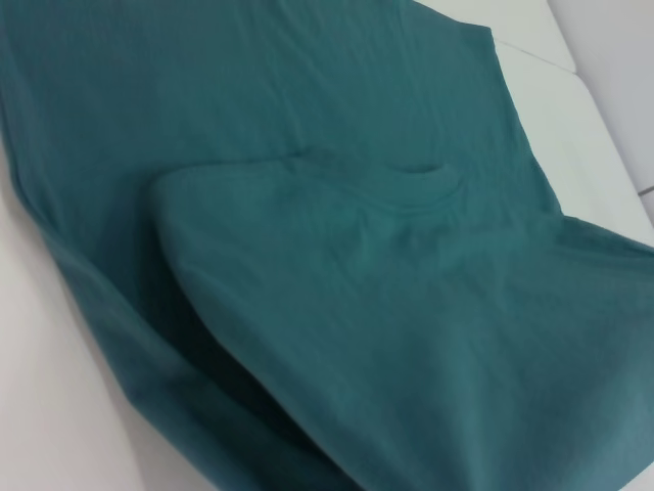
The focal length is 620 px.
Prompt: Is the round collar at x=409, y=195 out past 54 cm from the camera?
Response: no

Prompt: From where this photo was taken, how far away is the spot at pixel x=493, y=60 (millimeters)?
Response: 649 mm.

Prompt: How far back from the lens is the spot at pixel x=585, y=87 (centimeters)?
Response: 89.5 cm.

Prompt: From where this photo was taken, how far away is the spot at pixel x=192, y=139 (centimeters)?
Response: Around 32.6 cm.

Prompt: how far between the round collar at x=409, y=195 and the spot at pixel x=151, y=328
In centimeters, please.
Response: Around 21.0 cm.

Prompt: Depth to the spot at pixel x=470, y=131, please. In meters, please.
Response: The depth is 0.544 m.

